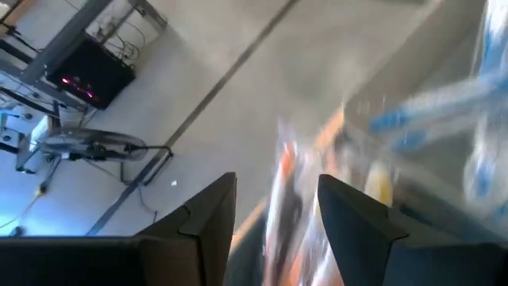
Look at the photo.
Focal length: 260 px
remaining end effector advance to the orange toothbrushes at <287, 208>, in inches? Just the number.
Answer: 2.0
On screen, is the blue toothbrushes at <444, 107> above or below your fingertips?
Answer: Above
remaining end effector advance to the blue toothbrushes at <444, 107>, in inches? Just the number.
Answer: 3.0
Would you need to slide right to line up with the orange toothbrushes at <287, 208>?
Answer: Yes
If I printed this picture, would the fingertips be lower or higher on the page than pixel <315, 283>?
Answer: Higher
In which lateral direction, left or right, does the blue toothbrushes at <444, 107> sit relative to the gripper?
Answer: right
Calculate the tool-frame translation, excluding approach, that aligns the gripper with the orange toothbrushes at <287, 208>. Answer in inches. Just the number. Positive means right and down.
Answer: [0.4, 1.7]
